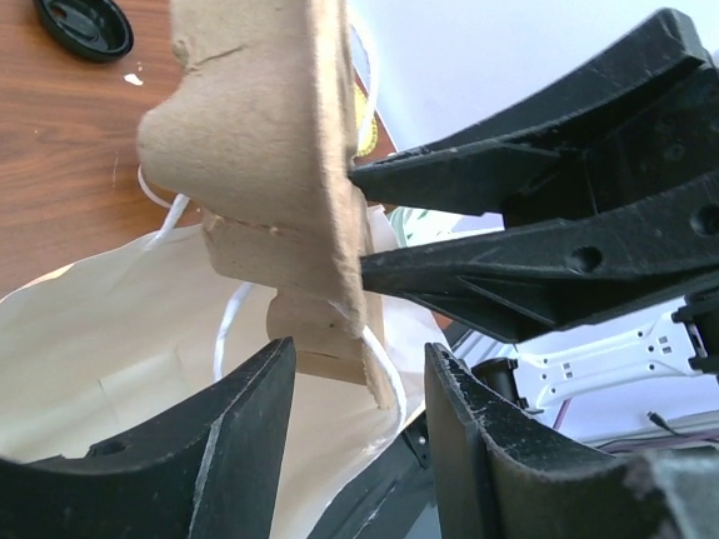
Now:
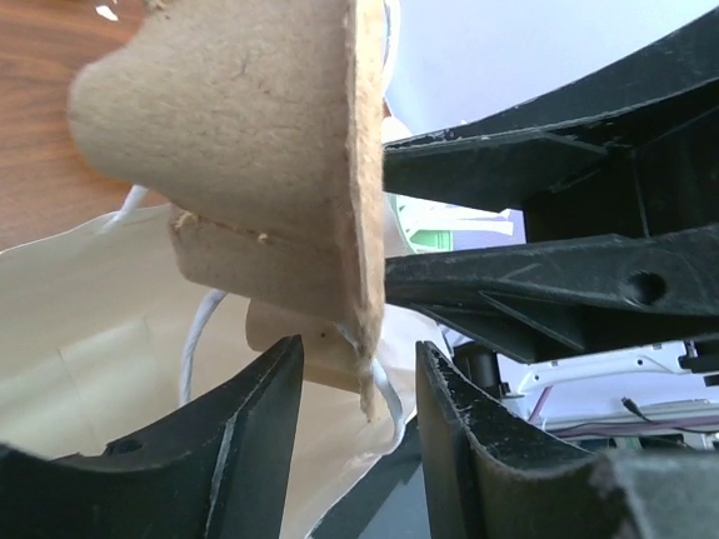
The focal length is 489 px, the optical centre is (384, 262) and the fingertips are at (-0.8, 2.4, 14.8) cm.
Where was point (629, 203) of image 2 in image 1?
[584, 197]
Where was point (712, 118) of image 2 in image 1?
[639, 121]
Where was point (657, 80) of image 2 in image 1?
[586, 93]
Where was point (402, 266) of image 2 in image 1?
[390, 258]
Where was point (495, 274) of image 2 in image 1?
[466, 258]
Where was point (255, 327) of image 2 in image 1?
[274, 325]
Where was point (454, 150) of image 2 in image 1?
[429, 162]
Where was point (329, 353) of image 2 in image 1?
[337, 342]
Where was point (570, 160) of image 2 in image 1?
[530, 164]
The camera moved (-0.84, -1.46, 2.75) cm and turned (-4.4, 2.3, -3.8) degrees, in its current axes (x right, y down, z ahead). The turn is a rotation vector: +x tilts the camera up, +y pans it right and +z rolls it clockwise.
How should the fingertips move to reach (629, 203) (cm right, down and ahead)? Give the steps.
Match in image 1: (584, 197)
Lens distortion: small
Corrected for the turn = (584, 197) rotated by (4.4, -2.3, 3.8) degrees = (569, 172)
Parallax in x = 569 - 629 = -60 px
Pixels from centre = 569 - 384 = 185 px
Depth = (focal length · move right - pixels from centre · move ahead) / parallax = (489 · (-0.84) - 185 · 2.75) / (-60) = (-410.76 - 508.75) / (-60) = -919.51 / (-60) = 15.3 cm
Right of the camera = (x - centre x) · depth / focal length = (629 - 384) · 15.3 / 489 = 7.7 cm
Down from the camera = (y - centre y) · depth / focal length = (203 - 262) · 15.3 / 489 = -1.8 cm
Offset = (right, down, depth) - fingertips = (7.7, -1.8, 15.3) - (-0.8, 2.4, 14.8) = (8.5, -4.2, 0.5) cm
Between the fingers? no
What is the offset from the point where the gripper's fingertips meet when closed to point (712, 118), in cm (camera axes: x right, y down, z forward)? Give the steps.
Match in image 1: (639, 121)
Lens distortion: small
Corrected for the turn = (639, 121) rotated by (4.4, -2.3, 3.8) degrees = (630, 100)
Parallax in x = 630 - 712 = -82 px
Pixels from centre = 630 - 384 = 246 px
Depth = (focal length · move right - pixels from centre · move ahead) / parallax = (489 · (-0.84) - 246 · 2.75) / (-82) = (-410.76 - 676.5) / (-82) = -1087.26 / (-82) = 13.3 cm
Right of the camera = (x - centre x) · depth / focal length = (712 - 384) · 13.3 / 489 = 8.9 cm
Down from the camera = (y - centre y) · depth / focal length = (118 - 262) · 13.3 / 489 = -3.9 cm
Offset = (right, down, depth) - fingertips = (8.9, -3.9, 13.3) - (-0.8, 2.4, 14.8) = (9.7, -6.3, -1.5) cm
Between the fingers? no
